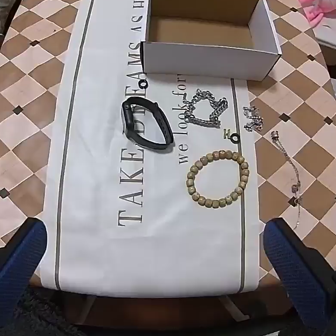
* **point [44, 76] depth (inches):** 13
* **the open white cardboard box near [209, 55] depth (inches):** 12
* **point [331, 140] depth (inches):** 14
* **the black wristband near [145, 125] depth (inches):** 13
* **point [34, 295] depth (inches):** 11
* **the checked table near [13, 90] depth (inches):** 13
